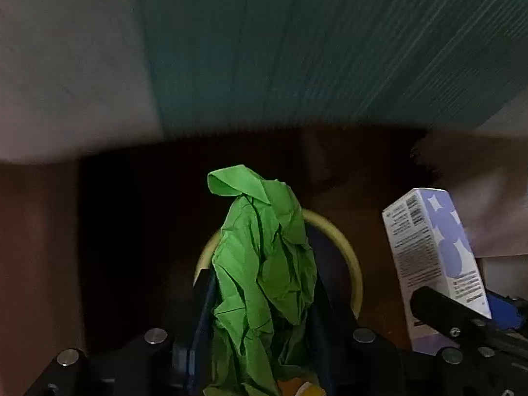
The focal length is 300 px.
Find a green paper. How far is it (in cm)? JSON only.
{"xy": [264, 265], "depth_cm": 9.3}
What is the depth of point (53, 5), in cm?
6.4
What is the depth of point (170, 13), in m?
0.082
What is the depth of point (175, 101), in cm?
12.6
